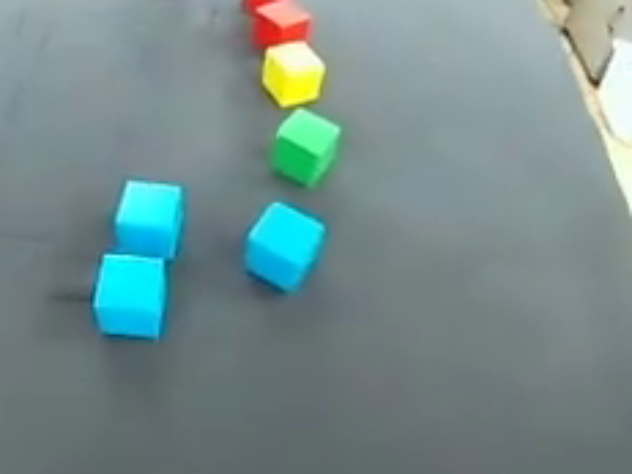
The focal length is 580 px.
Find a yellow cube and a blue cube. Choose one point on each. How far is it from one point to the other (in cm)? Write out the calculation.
Yellow cube: pixel (294, 72), depth ≈ 36.5 cm
Blue cube: pixel (285, 237), depth ≈ 29.8 cm
Gap across the image ≈ 12.1 cm
Depth gap = 36.5 - 29.8 = 6.7 cm
Distance = √(gap across the image² + depth gap²) = √(12.1² + 6.7²) = 13.8 cm
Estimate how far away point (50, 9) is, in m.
0.430
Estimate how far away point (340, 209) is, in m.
0.348
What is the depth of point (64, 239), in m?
0.317
